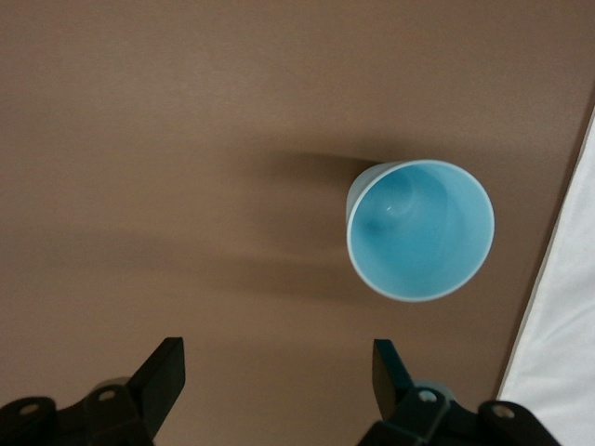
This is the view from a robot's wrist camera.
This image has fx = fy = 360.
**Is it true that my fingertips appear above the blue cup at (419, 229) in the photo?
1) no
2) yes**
1

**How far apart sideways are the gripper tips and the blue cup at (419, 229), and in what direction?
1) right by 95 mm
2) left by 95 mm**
1

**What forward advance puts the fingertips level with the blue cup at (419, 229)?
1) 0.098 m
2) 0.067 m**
1

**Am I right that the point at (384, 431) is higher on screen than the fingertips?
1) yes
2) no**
2

